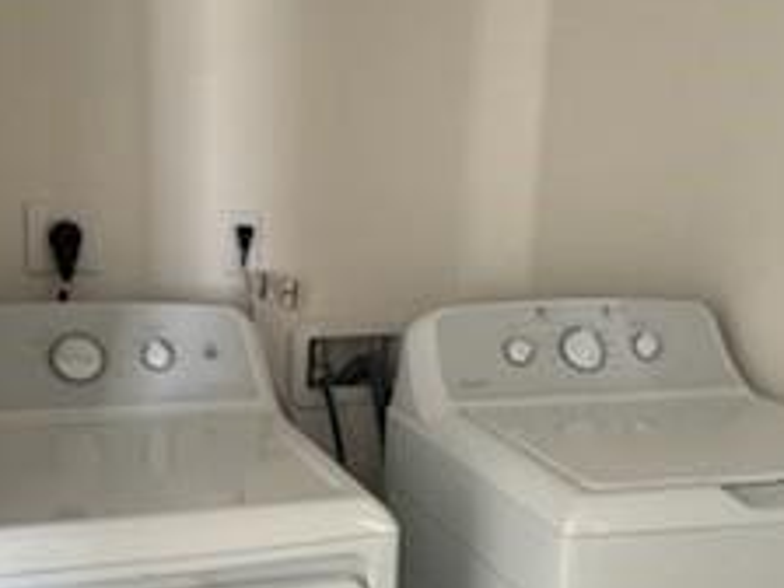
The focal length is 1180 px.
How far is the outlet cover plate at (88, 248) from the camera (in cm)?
193.0
